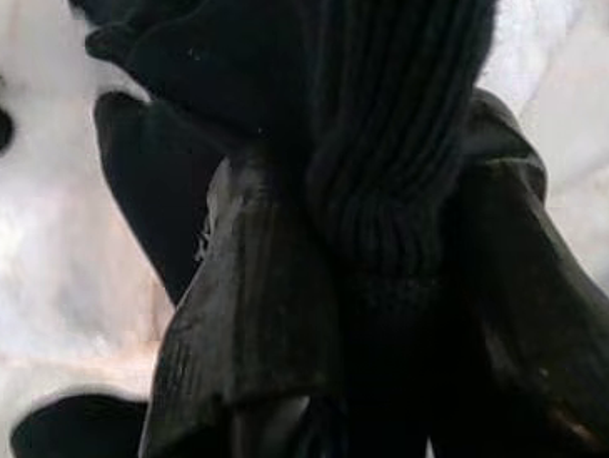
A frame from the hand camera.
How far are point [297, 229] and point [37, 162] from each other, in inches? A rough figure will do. 30
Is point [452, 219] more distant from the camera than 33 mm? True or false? True
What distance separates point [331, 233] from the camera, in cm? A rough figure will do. 7
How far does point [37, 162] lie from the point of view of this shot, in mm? 755
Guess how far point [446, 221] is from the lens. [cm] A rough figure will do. 7
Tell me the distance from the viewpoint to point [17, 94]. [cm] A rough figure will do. 73
